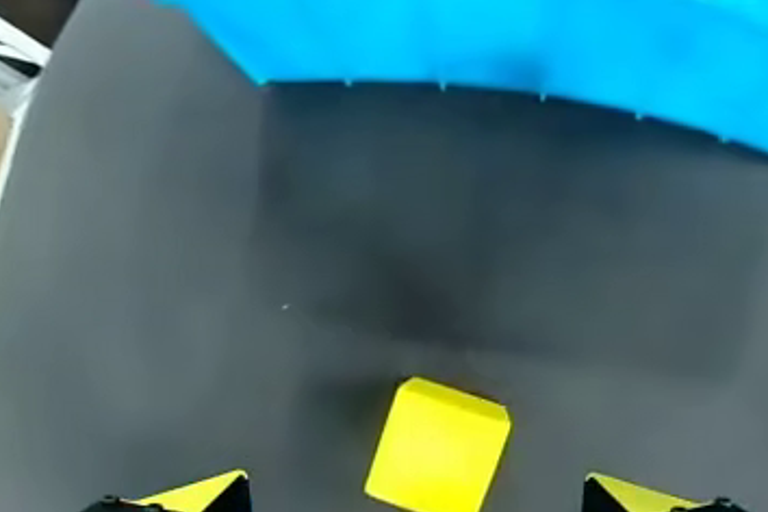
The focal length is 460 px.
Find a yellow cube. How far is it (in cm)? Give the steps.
Position in the image: (437, 454)
Opposite edges: (380, 433), (495, 471)
Apparent span = sqrt((495 - 380)^2 + (471 - 433)^2) = 121 px
True span ≈ 3.1 cm
Distance from the camera = focal length * true span / apparent span = 460 * 3.1 / 121 = 11.8 cm
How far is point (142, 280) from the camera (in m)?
0.16
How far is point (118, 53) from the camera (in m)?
0.18
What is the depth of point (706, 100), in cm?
11.0
